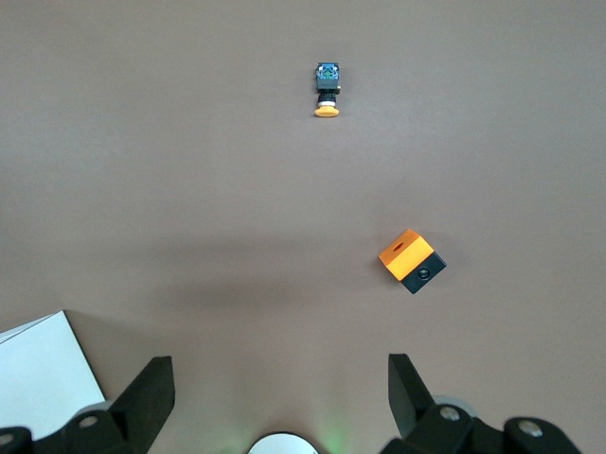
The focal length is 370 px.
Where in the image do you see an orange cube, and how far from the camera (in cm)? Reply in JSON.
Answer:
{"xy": [410, 258], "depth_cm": 56.8}

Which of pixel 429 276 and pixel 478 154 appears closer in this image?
pixel 429 276

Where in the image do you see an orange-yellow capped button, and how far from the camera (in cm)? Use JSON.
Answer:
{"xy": [327, 90], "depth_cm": 57.8}

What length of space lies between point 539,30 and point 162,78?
61.5 cm

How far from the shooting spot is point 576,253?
631 millimetres

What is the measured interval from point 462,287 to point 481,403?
233 millimetres

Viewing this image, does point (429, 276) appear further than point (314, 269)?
No

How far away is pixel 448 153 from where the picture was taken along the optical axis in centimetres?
61.2

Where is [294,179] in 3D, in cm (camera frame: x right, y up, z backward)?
(-1.8, 8.4, -62.7)

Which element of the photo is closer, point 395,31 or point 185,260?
point 395,31

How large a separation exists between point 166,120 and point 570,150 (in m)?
0.68

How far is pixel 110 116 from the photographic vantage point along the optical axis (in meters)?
0.62

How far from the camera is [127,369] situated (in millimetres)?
691

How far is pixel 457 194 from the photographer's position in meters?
0.62

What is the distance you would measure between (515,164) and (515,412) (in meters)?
0.46

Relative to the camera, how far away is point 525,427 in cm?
9.6

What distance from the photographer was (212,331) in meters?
0.68

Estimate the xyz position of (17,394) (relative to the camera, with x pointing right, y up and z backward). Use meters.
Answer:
(-0.419, -0.243, -0.530)

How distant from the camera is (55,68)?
610 mm
